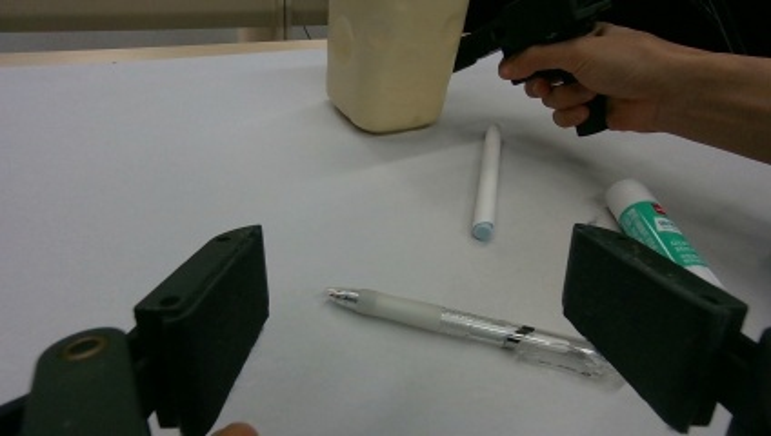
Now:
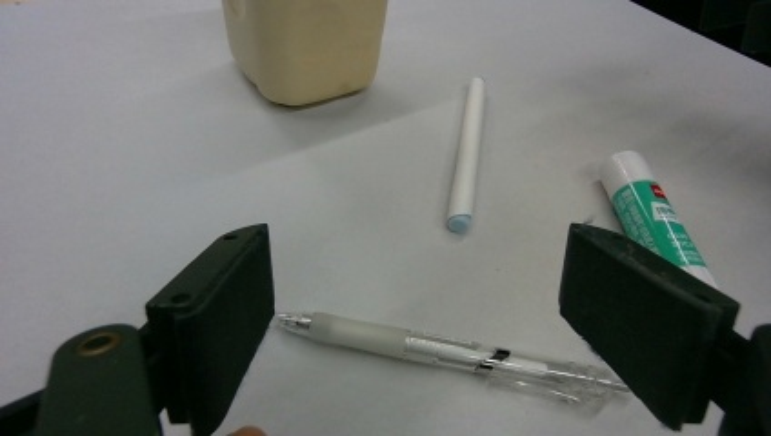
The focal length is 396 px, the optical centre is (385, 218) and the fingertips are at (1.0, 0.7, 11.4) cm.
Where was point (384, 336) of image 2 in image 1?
[422, 311]
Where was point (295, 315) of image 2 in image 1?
[344, 290]
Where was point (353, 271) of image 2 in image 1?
[393, 263]
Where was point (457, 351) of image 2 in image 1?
[486, 326]
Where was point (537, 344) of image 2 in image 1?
[558, 329]
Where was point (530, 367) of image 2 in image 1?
[553, 343]
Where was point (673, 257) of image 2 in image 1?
[678, 259]
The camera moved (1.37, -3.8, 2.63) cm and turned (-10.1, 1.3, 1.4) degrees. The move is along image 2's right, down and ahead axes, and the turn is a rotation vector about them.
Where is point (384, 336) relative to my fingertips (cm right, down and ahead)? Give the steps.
Match in image 1: (422, 311)
Lens distortion: small
Corrected for the turn = (422, 311) rotated by (10.1, -1.3, -1.4) degrees = (413, 239)
Parallax in y = 239 - 336 = -97 px
Pixels from centre = 239 - 218 = 21 px
Depth = (focal length · move down - pixels from centre · move ahead) / parallax = (396 · (-3.8) - 21 · 2.63) / (-97) = (-1504.8 - 55.23) / (-97) = -1560.03 / (-97) = 16.1 cm
Right of the camera = (x - centre x) · depth / focal length = (384 - 385) · 16.1 / 396 = 0.0 cm
Down from the camera = (y - centre y) · depth / focal length = (336 - 218) · 16.1 / 396 = 4.8 cm
From the fingertips = (right, down, depth) - fingertips = (0.0, 4.8, 16.1) - (1.0, 0.7, 11.4) = (-1.0, 4.1, 4.7) cm
Between the fingers? no
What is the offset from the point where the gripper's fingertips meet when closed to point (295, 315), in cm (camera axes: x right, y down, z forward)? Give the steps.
Match in image 1: (344, 290)
Lens distortion: small
Corrected for the turn = (344, 290) rotated by (10.1, -1.3, -1.4) degrees = (337, 221)
Parallax in y = 221 - 315 = -94 px
Pixels from centre = 221 - 218 = 3 px
Depth = (focal length · move down - pixels from centre · move ahead) / parallax = (396 · (-3.8) - 3 · 2.63) / (-94) = (-1504.8 - 7.89) / (-94) = -1512.69 / (-94) = 16.1 cm
Right of the camera = (x - centre x) · depth / focal length = (295 - 385) · 16.1 / 396 = -3.7 cm
Down from the camera = (y - centre y) · depth / focal length = (315 - 218) · 16.1 / 396 = 3.9 cm
From the fingertips = (right, down, depth) - fingertips = (-3.7, 3.9, 16.1) - (1.0, 0.7, 11.4) = (-4.7, 3.2, 4.7) cm
Between the fingers? no
